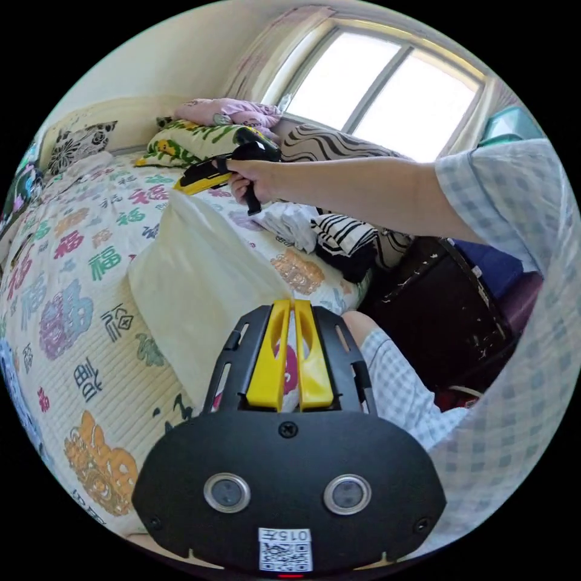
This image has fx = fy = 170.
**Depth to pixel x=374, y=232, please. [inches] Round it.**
~29 inches

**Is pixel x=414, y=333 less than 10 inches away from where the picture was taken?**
nope

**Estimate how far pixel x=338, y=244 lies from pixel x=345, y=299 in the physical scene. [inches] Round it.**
~9 inches

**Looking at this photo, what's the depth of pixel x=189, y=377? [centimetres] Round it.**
~28 centimetres

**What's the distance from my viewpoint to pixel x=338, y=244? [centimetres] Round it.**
~67 centimetres

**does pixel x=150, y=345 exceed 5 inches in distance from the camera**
yep

